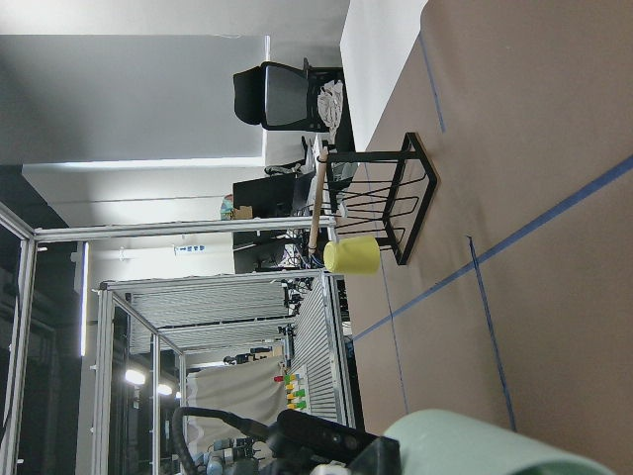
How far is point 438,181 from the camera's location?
719 mm

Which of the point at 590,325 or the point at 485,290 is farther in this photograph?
the point at 485,290

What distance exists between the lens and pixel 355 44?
152.6 centimetres

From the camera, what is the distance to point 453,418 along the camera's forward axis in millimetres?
183

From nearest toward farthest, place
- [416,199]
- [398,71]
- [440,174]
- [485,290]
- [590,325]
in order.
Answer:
[590,325] → [485,290] → [440,174] → [416,199] → [398,71]

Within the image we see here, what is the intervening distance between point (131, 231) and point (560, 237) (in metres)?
1.227

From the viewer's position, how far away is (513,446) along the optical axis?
14.6cm

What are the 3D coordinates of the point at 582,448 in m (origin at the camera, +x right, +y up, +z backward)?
(0.256, -0.206, -0.441)

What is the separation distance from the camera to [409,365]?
0.897 metres

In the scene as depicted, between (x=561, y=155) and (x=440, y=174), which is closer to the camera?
(x=561, y=155)

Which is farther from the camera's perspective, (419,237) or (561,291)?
(419,237)

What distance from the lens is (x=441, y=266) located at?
0.730 metres

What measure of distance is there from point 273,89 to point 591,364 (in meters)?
3.138

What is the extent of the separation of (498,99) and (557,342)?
284 mm

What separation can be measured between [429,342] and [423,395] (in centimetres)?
11.4

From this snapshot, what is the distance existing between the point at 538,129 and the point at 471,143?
0.454 feet

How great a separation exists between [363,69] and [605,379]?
4.055 feet

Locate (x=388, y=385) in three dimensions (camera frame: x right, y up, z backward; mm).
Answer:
(162, -344, -1052)

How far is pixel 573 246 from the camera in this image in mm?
438

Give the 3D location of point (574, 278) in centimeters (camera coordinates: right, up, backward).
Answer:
(24.7, -4.1, -44.0)

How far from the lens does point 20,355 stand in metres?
1.235

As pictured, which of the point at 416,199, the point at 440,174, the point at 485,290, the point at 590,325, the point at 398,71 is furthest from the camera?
the point at 398,71

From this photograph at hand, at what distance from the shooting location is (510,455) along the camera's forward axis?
141 millimetres
